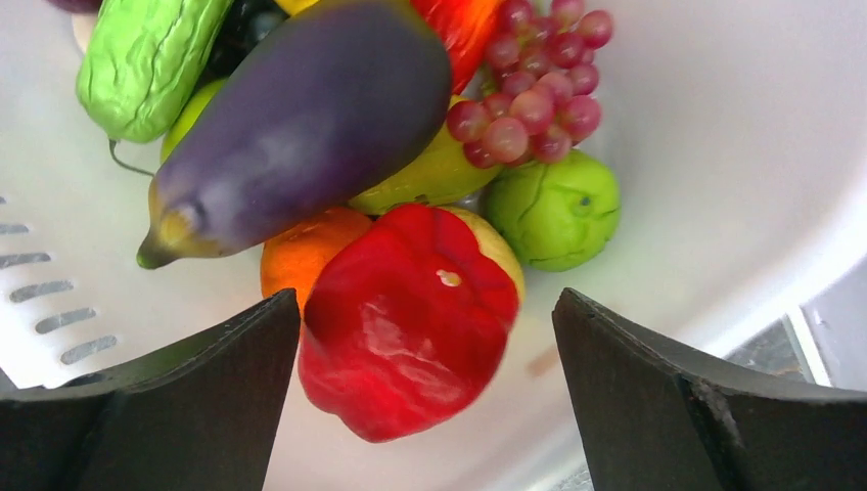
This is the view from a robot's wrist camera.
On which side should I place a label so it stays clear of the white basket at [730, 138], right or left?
Left.
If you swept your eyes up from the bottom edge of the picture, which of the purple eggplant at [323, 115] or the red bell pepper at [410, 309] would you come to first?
The red bell pepper.
